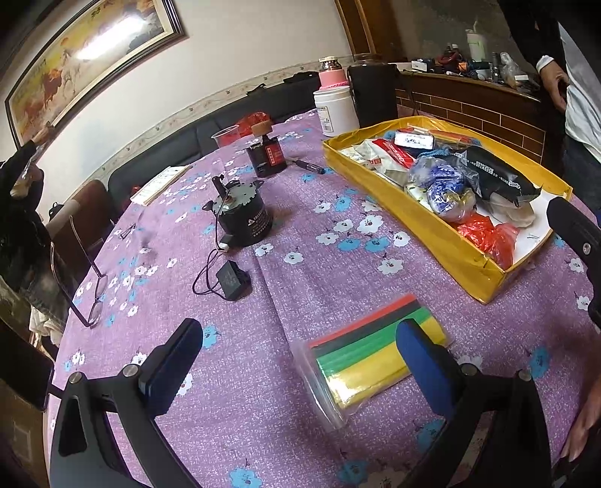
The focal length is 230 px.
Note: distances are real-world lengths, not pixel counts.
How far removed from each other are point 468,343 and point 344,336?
0.299ft

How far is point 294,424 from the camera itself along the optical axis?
0.119m

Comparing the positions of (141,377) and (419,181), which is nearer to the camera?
(141,377)

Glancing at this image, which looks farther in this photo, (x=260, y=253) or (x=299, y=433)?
(x=260, y=253)

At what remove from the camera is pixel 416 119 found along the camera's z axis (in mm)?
348

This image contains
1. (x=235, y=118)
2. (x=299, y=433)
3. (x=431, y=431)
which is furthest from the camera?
(x=235, y=118)

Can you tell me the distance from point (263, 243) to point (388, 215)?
0.141 m

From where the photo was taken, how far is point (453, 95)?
666 mm

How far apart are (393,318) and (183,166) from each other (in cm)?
74.3

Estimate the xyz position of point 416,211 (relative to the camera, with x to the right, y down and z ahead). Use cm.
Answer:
(10.0, -3.6, 17.7)

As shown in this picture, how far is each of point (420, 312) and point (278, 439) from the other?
0.125 m

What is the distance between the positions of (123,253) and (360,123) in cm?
56.4

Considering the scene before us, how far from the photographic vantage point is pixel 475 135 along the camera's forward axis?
25.8 centimetres

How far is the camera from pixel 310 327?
0.170m

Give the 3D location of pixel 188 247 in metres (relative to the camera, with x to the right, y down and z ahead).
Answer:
(-0.157, -0.008, 0.301)

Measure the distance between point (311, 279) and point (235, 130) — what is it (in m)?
0.488

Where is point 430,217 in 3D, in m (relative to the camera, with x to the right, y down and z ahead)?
(0.103, -0.028, 0.161)

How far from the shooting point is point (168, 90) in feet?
3.809

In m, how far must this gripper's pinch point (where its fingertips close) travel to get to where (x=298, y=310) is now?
0.055

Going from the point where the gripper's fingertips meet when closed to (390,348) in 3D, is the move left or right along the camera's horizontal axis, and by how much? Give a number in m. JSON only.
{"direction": "right", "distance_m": 0.055}

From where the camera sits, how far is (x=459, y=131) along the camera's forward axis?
0.288m

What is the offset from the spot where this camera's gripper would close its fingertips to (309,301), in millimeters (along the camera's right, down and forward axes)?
(8, 5, 57)

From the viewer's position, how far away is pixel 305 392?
5.28 inches

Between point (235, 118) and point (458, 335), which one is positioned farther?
point (235, 118)

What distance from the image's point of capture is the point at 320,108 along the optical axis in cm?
41.8

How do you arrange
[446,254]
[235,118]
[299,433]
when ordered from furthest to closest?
[235,118], [446,254], [299,433]

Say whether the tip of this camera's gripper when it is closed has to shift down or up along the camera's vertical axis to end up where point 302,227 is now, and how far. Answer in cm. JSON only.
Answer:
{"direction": "up", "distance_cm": 6.3}
